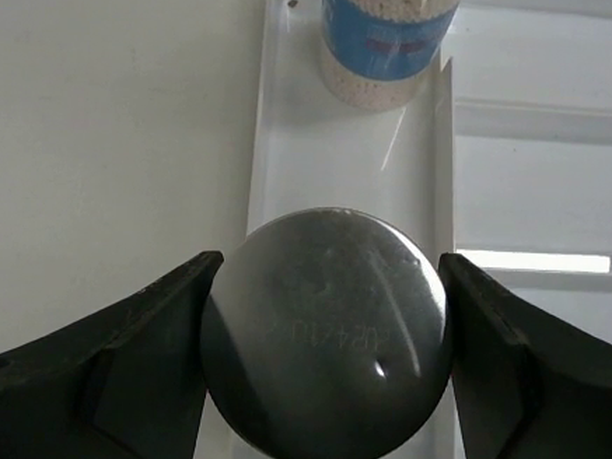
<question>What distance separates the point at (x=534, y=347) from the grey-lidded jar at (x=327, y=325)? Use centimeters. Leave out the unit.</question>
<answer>4.3</answer>
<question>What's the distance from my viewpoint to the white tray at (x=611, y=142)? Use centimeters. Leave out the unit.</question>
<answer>29.0</answer>
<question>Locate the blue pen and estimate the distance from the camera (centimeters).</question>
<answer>not in this picture</answer>
